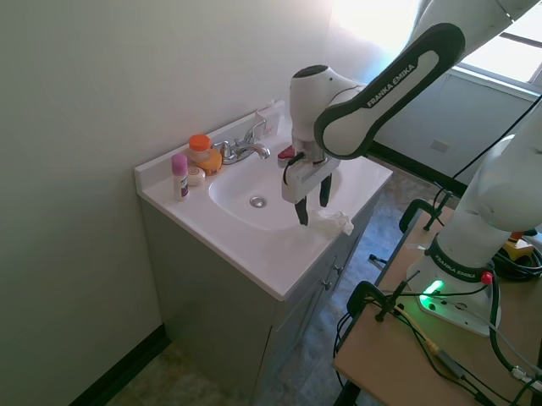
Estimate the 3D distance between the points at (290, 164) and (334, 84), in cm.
17.3
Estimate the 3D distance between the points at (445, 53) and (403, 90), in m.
0.07
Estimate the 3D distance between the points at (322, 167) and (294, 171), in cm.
10.1
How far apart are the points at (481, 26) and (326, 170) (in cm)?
39.5
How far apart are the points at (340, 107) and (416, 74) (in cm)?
11.9
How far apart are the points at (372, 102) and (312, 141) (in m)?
0.18
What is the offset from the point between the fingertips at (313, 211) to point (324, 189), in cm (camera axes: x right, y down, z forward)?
2.6, -5.7, -1.0
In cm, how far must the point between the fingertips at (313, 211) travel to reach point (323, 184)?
7.2
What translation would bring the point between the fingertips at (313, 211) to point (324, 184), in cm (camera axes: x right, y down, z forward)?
2.5, -6.7, -1.7
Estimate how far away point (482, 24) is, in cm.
44.8
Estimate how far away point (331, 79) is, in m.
0.61
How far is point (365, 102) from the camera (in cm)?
51.4
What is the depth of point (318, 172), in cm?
74.8
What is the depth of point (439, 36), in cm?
44.9
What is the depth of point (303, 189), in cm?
71.8
